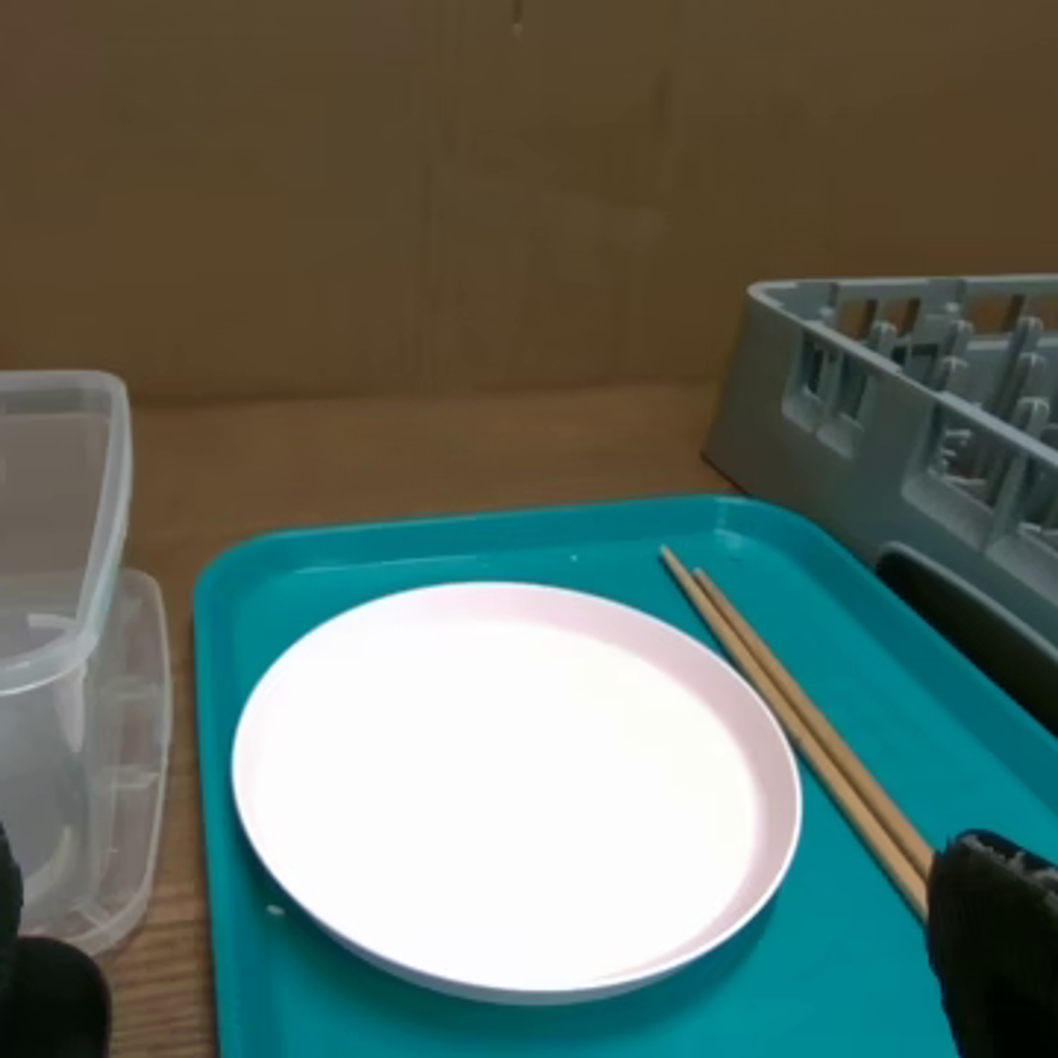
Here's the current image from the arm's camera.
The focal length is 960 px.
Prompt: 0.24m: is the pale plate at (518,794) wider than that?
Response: No.

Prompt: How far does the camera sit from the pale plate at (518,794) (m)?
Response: I'd estimate 0.323m.

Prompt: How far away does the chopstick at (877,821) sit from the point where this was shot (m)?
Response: Around 0.323m.

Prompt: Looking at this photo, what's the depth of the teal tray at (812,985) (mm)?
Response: 272mm from the camera.

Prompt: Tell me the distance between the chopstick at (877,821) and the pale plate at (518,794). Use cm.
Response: I get 12.2cm.

